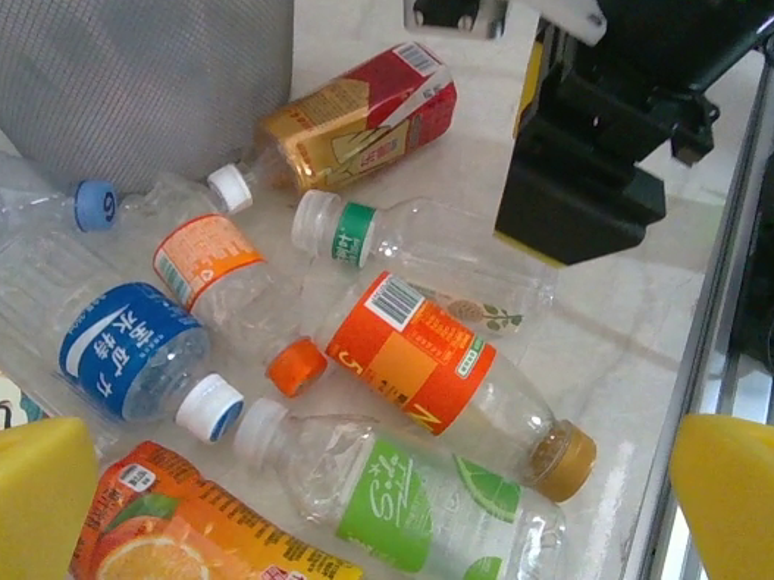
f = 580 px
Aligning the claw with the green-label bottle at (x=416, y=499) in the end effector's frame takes 0.017m right and 0.151m down.
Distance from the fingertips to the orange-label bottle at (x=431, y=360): 0.206m.
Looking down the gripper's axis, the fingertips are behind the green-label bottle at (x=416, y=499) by 0.111m.
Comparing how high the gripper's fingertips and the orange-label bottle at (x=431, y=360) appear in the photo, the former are lower.
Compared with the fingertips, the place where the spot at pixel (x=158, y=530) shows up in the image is lower.
